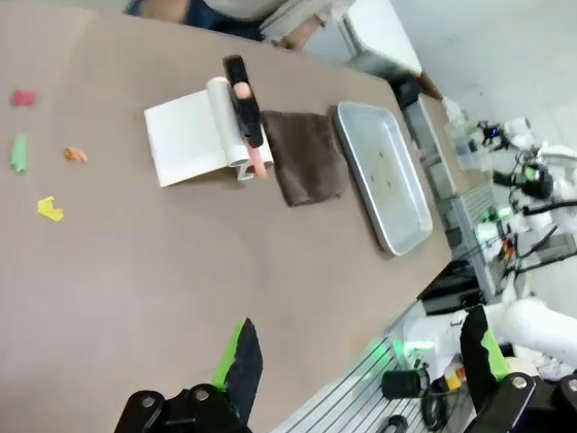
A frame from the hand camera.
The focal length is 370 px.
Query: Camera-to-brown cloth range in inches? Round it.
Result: Approx. 26in
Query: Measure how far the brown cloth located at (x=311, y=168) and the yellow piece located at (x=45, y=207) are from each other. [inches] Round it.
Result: Approx. 17in
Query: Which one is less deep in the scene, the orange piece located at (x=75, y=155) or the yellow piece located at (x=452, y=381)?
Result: The orange piece
